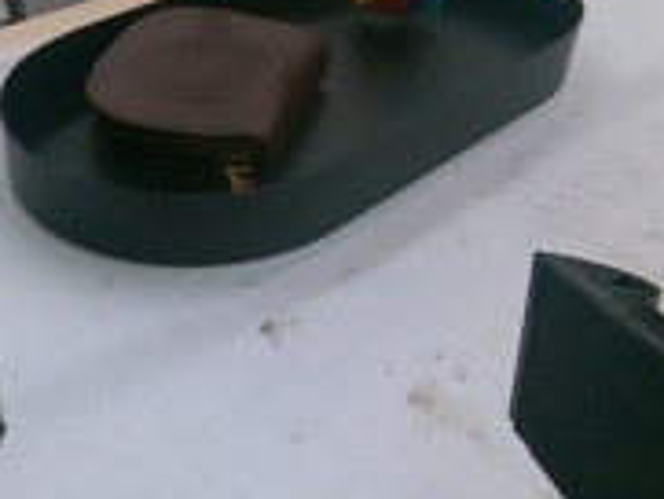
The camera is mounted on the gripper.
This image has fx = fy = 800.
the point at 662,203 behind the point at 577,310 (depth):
22.3 cm.
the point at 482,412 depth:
23.3 cm.
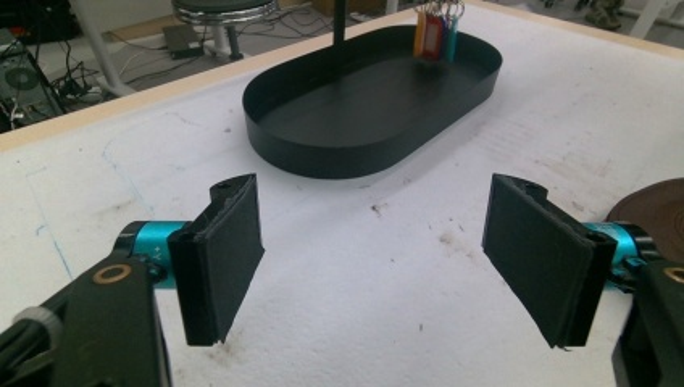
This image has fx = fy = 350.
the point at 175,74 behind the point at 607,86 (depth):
138.5 cm.
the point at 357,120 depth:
32.4 cm.
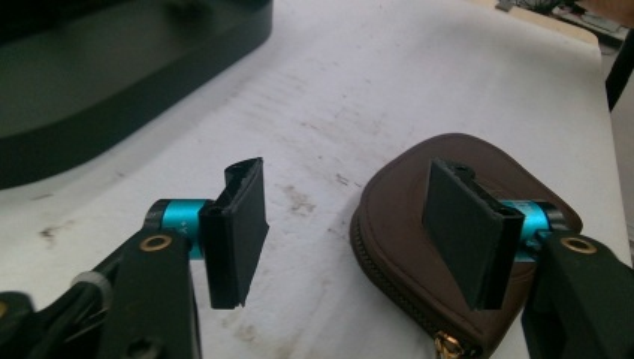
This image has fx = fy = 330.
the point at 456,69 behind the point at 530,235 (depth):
22.2 cm.
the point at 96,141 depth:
17.2 cm.
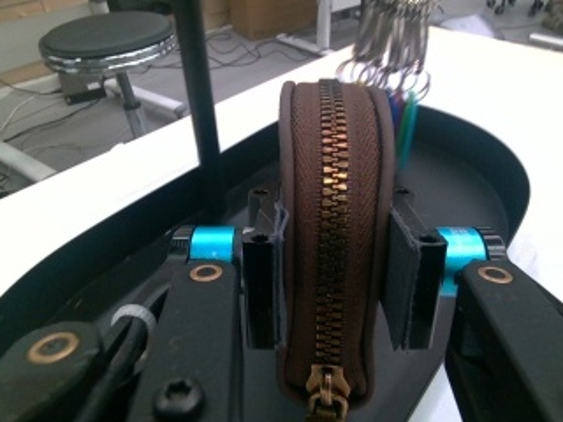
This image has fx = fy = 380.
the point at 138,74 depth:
197.1 cm.
